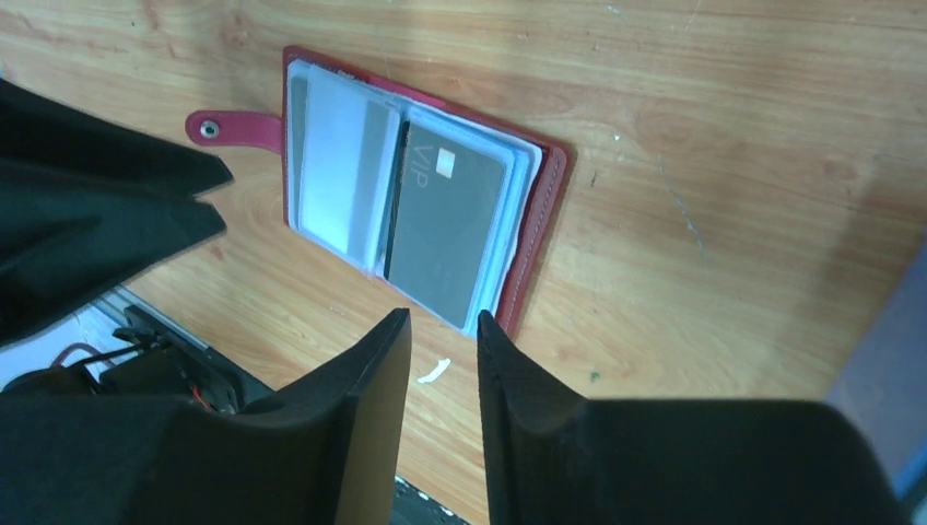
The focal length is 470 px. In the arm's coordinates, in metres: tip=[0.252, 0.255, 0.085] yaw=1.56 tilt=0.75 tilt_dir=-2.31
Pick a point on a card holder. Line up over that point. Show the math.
Card holder: pixel (423, 185)
Where the gripper would land: (531, 258)
Gap right in the image ≈ -0.050 m
Gap up in the image ≈ 0.025 m
Image right, in the arm's axes = (cos(yaw), sin(yaw)) = (cos(1.56), sin(1.56)) = (0.011, 1.000)
Image up, in the arm's axes = (-sin(yaw), cos(yaw)) = (-1.000, 0.011)
Move = gap right * image right + gap up * image up = -0.050 * (0.011, 1.000) + 0.025 * (-1.000, 0.011) = (-0.026, -0.050) m
Target = tip + move = (0.252, 0.255) + (-0.026, -0.050) = (0.226, 0.205) m
Distance to move = sqrt((-0.026)^2 + (-0.050)^2) = 0.056 m
Lined up to begin with (within 0.02 m)? 0.056 >= 0.02, so no
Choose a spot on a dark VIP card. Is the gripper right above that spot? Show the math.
Dark VIP card: pixel (452, 175)
Where the gripper would land: (531, 258)
Gap right in the image ≈ -0.035 m
Gap up in the image ≈ 0.032 m
Image right, in the arm's axes = (cos(yaw), sin(yaw)) = (cos(1.56), sin(1.56)) = (0.011, 1.000)
Image up, in the arm's axes = (-sin(yaw), cos(yaw)) = (-1.000, 0.011)
Move = gap right * image right + gap up * image up = -0.035 * (0.011, 1.000) + 0.032 * (-1.000, 0.011) = (-0.032, -0.035) m
Target = tip + move = (0.252, 0.255) + (-0.032, -0.035) = (0.220, 0.220) m
Distance to move = sqrt((-0.032)^2 + (-0.035)^2) = 0.047 m
Lined up (within 0.02 m)? 0.047 >= 0.02, so no
